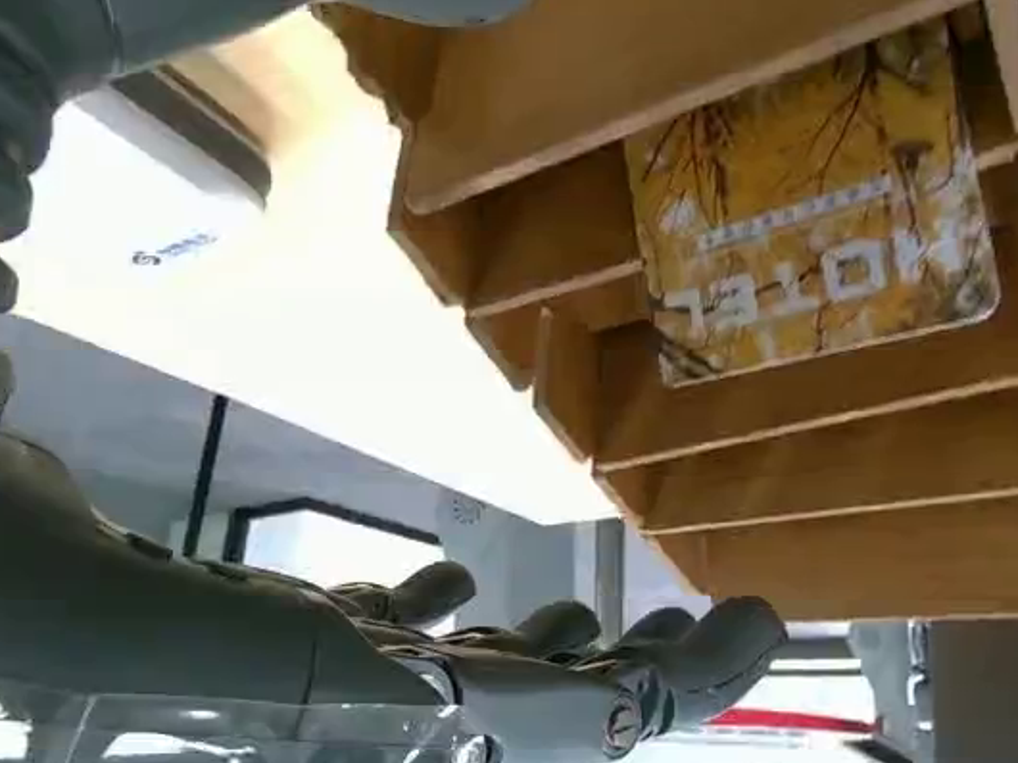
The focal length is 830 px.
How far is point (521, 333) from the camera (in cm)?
18.4
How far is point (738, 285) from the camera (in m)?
0.14
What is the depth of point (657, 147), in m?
0.14
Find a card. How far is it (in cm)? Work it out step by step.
Location: (817, 210)
Edges: (636, 240), (974, 166)
Size in the image = √((974 - 636)² + (240 - 166)²) = 346 px
Actual size ≈ 5.4 cm
Distance = focal length × actual size / size in the image = 830 × 5.4 / 346 = 13.0 cm
